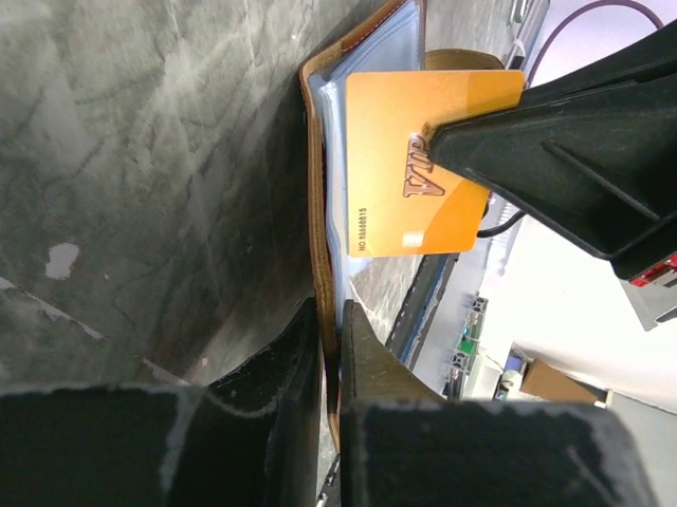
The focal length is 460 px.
Along the camera's viewing axis, the spot at (x=22, y=73) is 7.3 cm out.
distance from the spot at (x=362, y=173) to the spot at (x=44, y=54) is roughly 10.4 cm
Seen from the camera, the orange card at (x=400, y=158) lies at a depth of 15.9 cm.
As the crow flies, the orange card at (x=400, y=158) to the spot at (x=292, y=331) is 7.7 cm.
Of the spot at (x=57, y=99) and the spot at (x=224, y=321), the lower depth value goes to the spot at (x=57, y=99).
The spot at (x=362, y=173) lies at roughly 16.3 cm from the camera.
